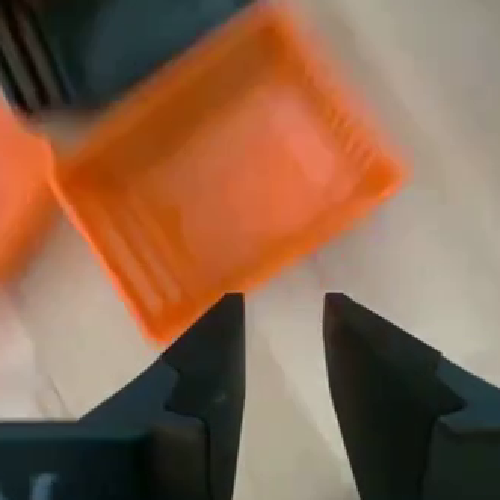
The fingertips would draw even with the orange basket at 231,175 after a forward move of 20 cm.
To bring the tool in line with the orange basket at 231,175, nudge it left.
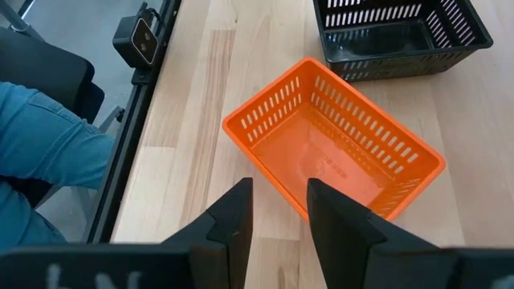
The fingertips would draw even with the orange basket at 337,152 after a forward move of 16 cm.
To bring the tool in line with the orange basket at 337,152, nudge it right.
